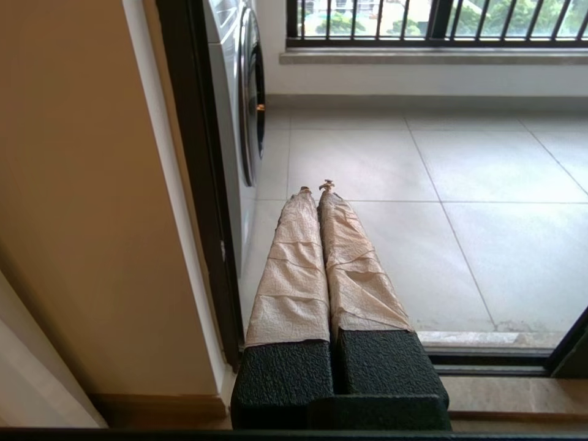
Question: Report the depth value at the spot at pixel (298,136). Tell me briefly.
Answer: The camera sees the spot at pixel (298,136) at a depth of 1.96 m.

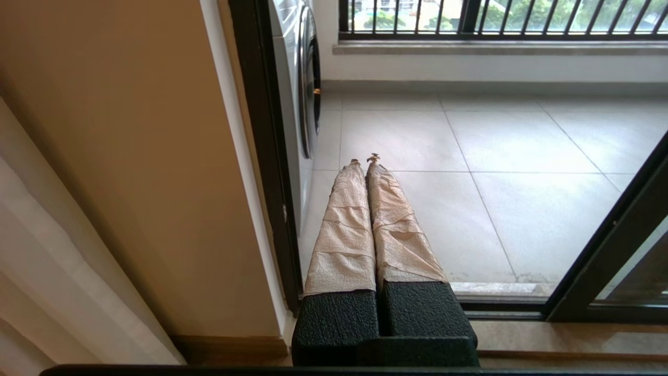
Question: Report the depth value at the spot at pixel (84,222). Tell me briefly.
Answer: The camera sees the spot at pixel (84,222) at a depth of 0.55 m.

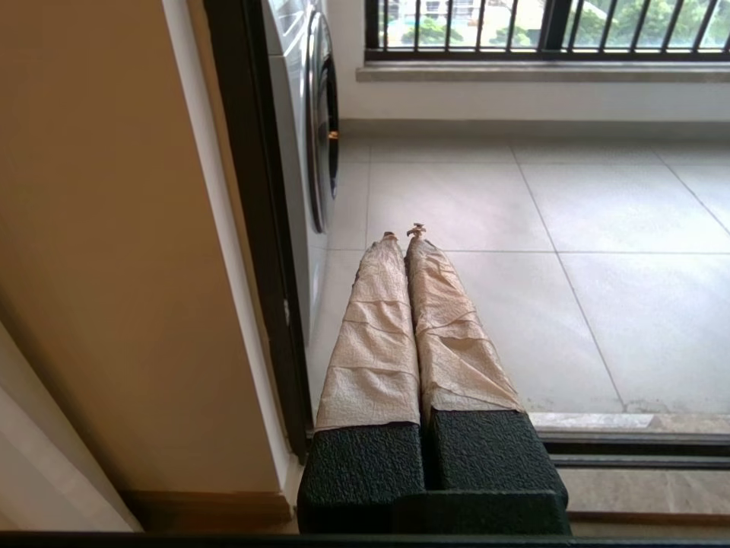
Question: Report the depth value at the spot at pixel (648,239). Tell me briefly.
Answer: The camera sees the spot at pixel (648,239) at a depth of 1.60 m.

